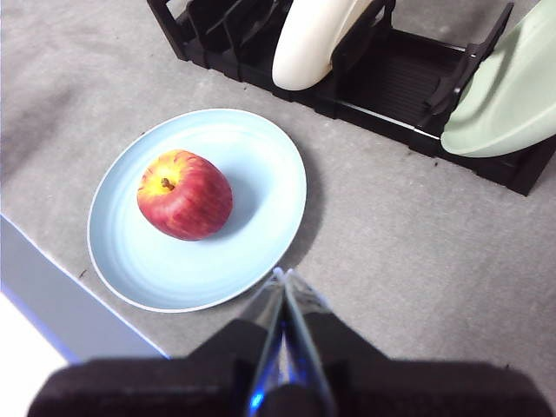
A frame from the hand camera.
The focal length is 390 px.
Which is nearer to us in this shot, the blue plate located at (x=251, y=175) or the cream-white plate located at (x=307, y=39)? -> cream-white plate
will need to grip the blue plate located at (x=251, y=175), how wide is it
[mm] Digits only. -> 200
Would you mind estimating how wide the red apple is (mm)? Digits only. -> 76
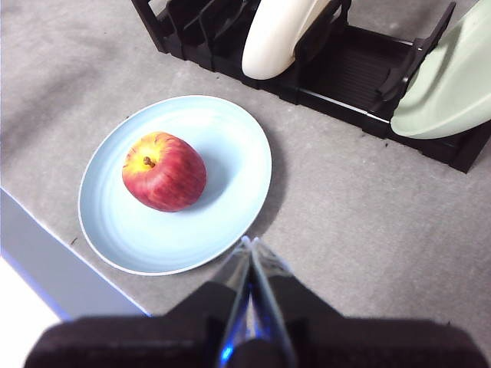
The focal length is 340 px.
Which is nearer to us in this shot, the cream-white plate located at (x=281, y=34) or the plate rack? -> cream-white plate
